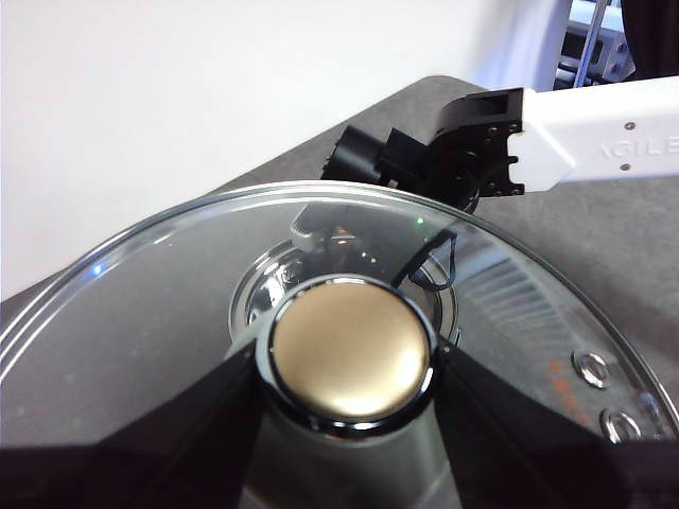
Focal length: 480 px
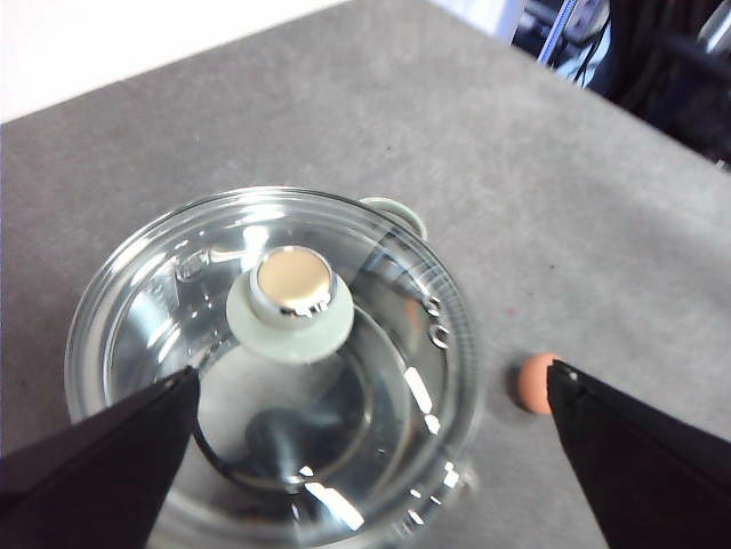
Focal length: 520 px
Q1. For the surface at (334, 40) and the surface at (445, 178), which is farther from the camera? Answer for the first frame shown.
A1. The surface at (334, 40)

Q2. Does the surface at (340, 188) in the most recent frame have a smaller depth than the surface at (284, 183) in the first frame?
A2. No

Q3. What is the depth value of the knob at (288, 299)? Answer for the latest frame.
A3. About 10.5 in

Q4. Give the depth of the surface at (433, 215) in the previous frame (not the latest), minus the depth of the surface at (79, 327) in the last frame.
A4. -3.7 in

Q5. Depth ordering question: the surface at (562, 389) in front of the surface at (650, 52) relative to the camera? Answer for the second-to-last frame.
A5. Yes

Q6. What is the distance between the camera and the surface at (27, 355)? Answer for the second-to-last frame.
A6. About 6.2 in

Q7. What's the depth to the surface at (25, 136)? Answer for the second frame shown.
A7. About 21.9 in

